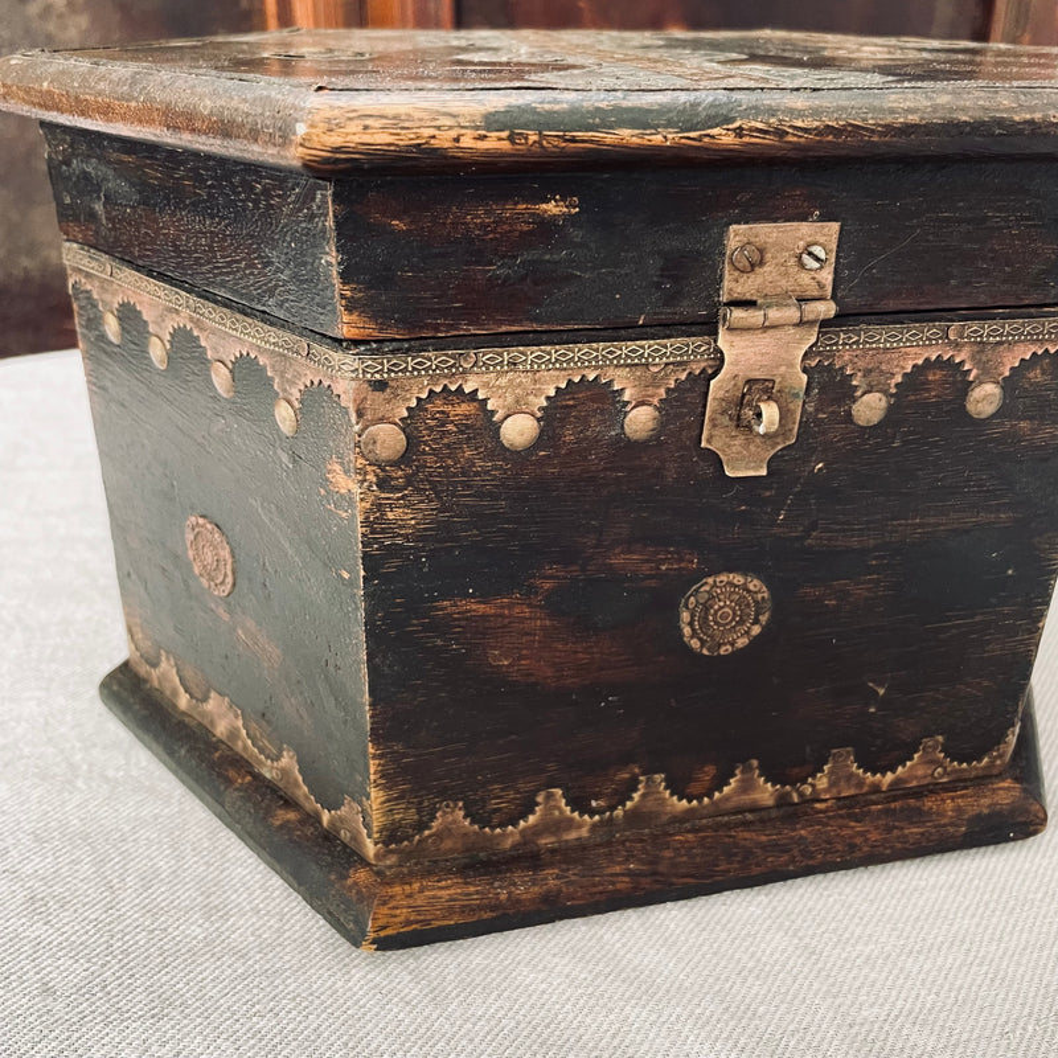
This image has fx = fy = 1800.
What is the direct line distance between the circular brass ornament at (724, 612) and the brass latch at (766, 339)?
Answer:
6.4 cm.
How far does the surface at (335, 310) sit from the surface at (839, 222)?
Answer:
10.3 cm.
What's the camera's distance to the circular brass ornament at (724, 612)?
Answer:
39.5 cm.
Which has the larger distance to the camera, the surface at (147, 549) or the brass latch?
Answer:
The surface at (147, 549).
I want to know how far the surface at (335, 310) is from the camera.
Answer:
34.4 cm.
